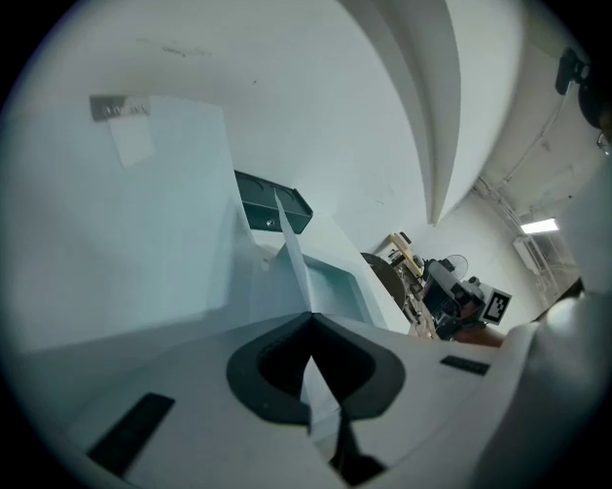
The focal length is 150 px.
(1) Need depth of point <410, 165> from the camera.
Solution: 0.702m
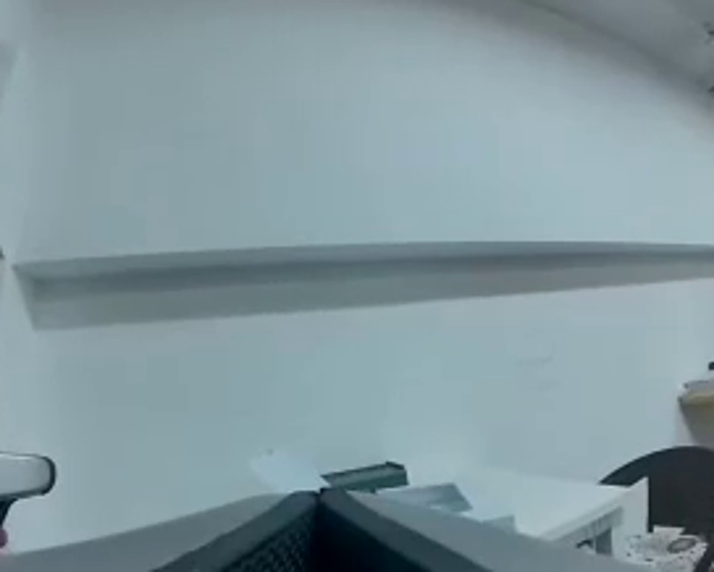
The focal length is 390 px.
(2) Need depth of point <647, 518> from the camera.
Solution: 1.101m
